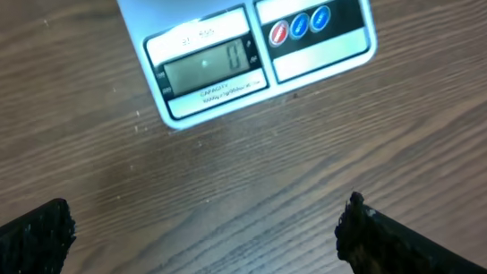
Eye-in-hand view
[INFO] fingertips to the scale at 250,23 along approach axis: 12 centimeters
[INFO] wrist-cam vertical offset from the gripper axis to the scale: up by 4 centimeters
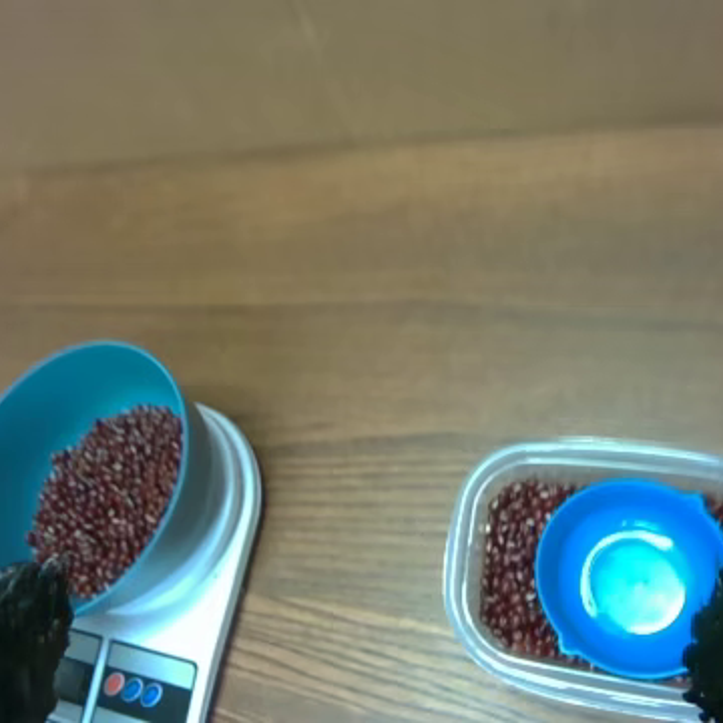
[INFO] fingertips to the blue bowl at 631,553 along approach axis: 19 centimeters
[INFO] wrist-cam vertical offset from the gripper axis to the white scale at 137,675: down by 27 centimeters
